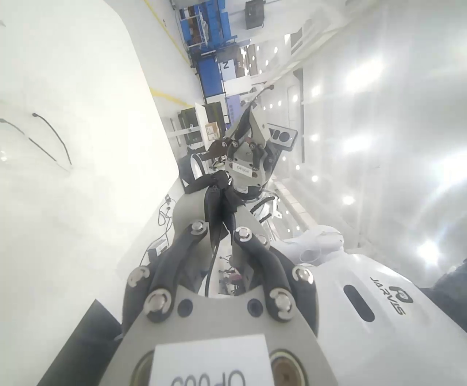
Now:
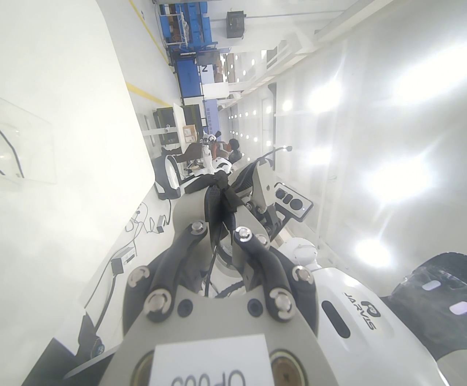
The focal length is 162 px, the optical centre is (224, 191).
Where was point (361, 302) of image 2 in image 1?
[389, 287]
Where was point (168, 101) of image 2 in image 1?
[191, 102]
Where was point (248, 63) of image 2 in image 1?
[270, 52]
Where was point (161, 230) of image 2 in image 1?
hidden
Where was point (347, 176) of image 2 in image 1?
[392, 163]
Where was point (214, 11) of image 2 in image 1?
[232, 5]
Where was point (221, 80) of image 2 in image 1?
[243, 74]
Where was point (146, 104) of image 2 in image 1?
[171, 107]
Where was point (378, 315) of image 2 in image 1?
[410, 301]
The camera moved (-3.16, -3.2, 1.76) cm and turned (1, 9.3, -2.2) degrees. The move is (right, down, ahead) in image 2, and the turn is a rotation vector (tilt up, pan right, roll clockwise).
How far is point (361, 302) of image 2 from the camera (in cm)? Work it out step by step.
In image 1: (389, 287)
Lens distortion: small
Corrected for the turn = (389, 287) rotated by (-1, -9.3, 2.2) degrees = (341, 283)
Shift in x = 341 - 361 = -20 px
Pixels from centre = 341 - 224 = 117 px
Depth = (focal length * move right - pixels from centre * move ahead) / shift = (162 * (-3.16) - 117 * 1.76) / (-20) = (-511.92 - 205.92) / (-20) = -717.84 / (-20) = 35.9 cm
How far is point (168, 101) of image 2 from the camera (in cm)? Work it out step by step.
In image 1: (191, 102)
Lens distortion: small
Corrected for the turn = (191, 102) rotated by (-1, -9.3, 2.2) degrees = (167, 100)
Shift in x = 167 - 168 = -1 px, too small to triangulate
Depth by eye ≈ 435.6 cm
